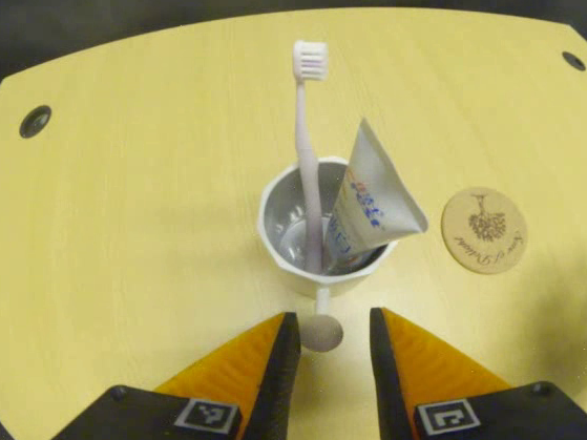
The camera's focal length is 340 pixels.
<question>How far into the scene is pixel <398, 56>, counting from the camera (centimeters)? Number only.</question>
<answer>35.0</answer>
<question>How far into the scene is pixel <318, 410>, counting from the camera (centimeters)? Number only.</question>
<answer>20.7</answer>
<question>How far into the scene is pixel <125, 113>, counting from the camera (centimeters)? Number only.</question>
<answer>32.2</answer>
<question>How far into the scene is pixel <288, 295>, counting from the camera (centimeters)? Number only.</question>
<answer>24.2</answer>
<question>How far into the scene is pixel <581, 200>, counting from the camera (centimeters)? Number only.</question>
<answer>26.0</answer>
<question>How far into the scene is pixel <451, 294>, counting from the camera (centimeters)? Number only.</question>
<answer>23.7</answer>
